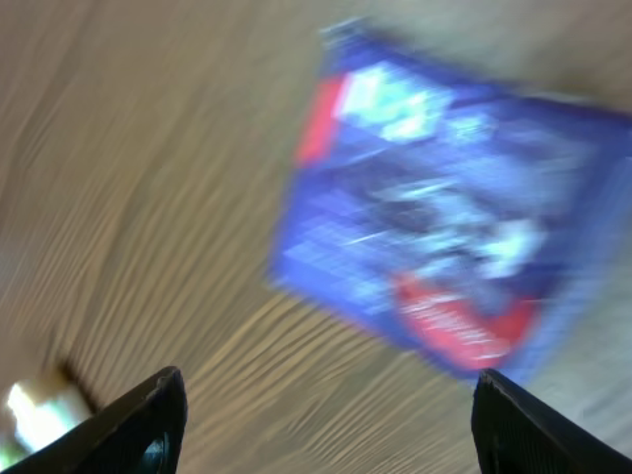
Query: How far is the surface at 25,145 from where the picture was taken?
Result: 32.5 centimeters
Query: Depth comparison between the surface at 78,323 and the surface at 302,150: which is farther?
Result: the surface at 78,323
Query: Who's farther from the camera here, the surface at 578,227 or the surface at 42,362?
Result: the surface at 42,362
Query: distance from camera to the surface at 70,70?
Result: 29.0 centimeters
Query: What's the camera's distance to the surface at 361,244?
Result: 18.6 centimeters
